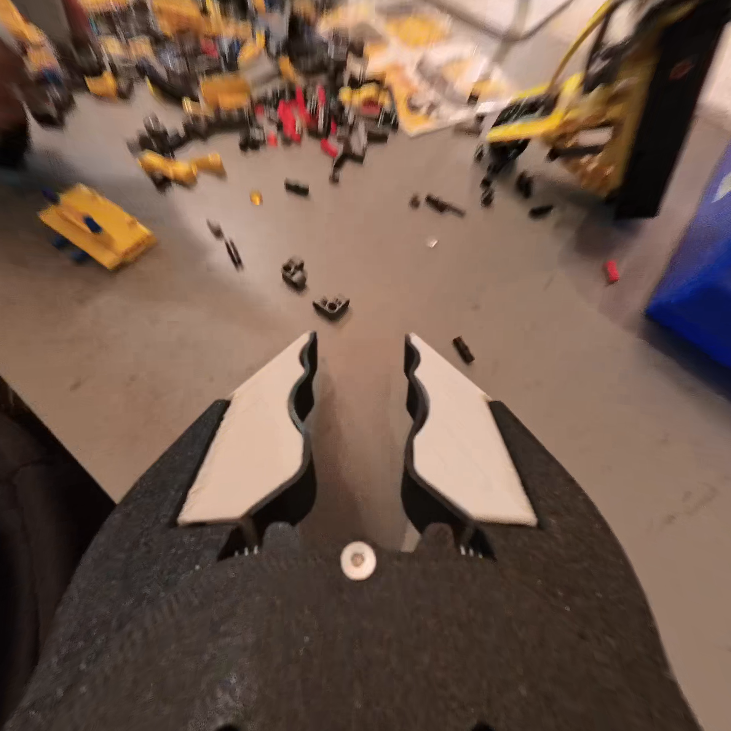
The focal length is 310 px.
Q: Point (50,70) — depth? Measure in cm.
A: 21.8 cm
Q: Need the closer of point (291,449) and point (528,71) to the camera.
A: point (291,449)
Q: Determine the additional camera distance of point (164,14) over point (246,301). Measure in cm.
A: 7.5 cm
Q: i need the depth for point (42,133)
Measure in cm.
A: 20.6 cm
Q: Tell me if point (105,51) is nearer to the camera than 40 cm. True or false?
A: true
